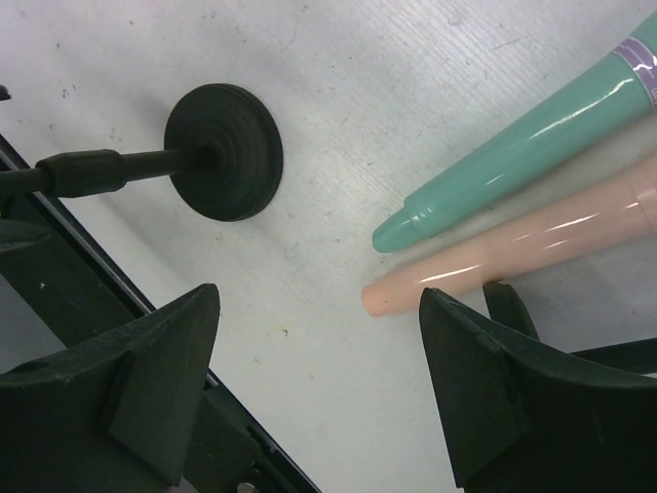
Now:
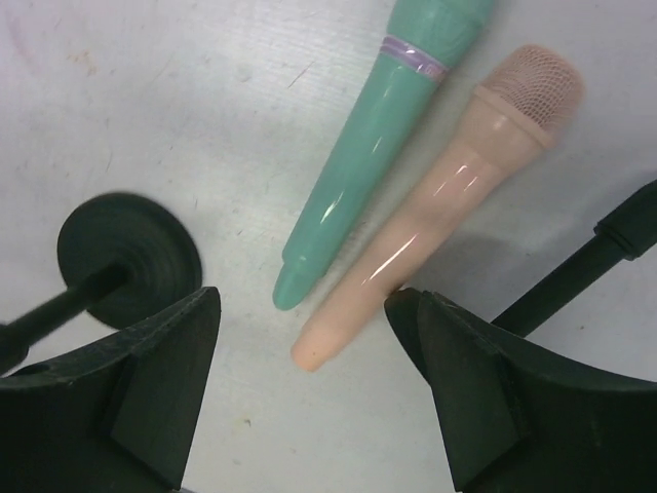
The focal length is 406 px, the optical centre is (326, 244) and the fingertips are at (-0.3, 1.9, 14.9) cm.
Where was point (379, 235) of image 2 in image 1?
[503, 226]
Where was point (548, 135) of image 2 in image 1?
out of view
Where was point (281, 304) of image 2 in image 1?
[378, 244]
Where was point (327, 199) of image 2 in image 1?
[477, 171]
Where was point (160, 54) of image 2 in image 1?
out of view
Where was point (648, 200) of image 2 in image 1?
out of view
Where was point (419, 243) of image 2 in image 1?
[539, 251]
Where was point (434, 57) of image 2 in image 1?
out of view
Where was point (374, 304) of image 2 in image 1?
[468, 284]
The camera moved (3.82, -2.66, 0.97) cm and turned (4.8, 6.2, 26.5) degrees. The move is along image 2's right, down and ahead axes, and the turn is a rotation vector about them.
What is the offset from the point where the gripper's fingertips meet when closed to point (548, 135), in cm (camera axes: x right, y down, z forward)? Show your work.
Match in image 1: out of view, so can't triangulate
Depth by eye ~ 19.0 cm
Right of the camera = (x - centre x) * depth / focal length = (548 - 326) * 19.0 / 406 = 10.4 cm
Down from the camera = (y - centre y) * depth / focal length = (135 - 244) * 19.0 / 406 = -5.1 cm
From the fingertips = (right, down, depth) - fingertips = (10.4, -5.1, 19.0) - (-0.3, 1.9, 14.9) = (10.7, -7.0, 4.1) cm
Between the fingers? no
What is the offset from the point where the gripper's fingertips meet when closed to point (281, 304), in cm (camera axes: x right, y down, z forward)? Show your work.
Match in image 1: (378, 244)
Lens distortion: small
Corrected for the turn = (378, 244) rotated by (-4.8, -6.2, -26.5) degrees = (338, 264)
Shift in x = 338 - 281 = 57 px
Pixels from centre = 338 - 326 = 12 px
Depth = (focal length * move right - pixels from centre * move ahead) / shift = (406 * 3.82 - 12 * 0.97) / 57 = (1550.92 - 11.64) / 57 = 1539.28 / 57 = 27.0 cm
Right of the camera = (x - centre x) * depth / focal length = (281 - 326) * 27.0 / 406 = -3.0 cm
Down from the camera = (y - centre y) * depth / focal length = (304 - 244) * 27.0 / 406 = 4.0 cm
From the fingertips = (right, down, depth) - fingertips = (-3.0, 4.0, 27.0) - (-0.3, 1.9, 14.9) = (-2.7, 2.1, 12.1) cm
Between the fingers? no
